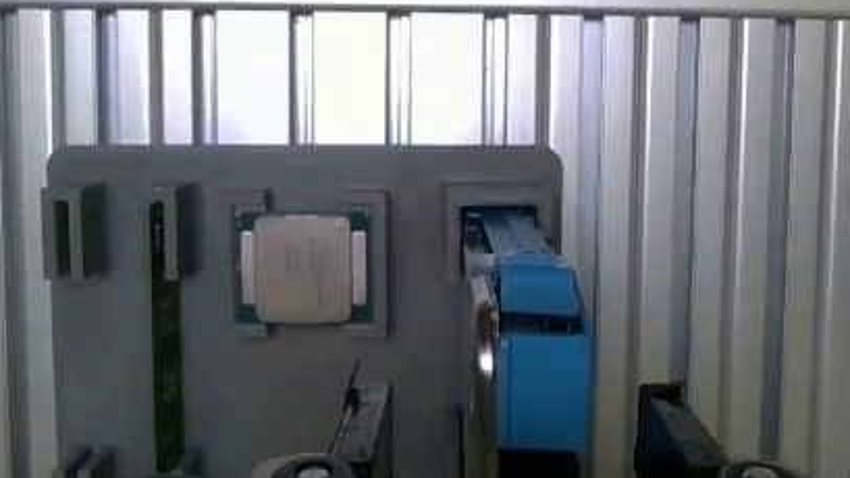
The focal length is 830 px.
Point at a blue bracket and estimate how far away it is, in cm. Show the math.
Pixel: (545, 352)
Edges: (501, 335), (592, 324)
Size in the image = √((592 − 501)² + (335 − 324)²) = 92 px
True size ≈ 2.1 cm
Depth = focal length × true size / size in the image = 830 × 2.1 / 92 = 18.9 cm
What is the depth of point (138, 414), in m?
0.330
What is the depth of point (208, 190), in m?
0.332
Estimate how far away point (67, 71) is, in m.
0.338
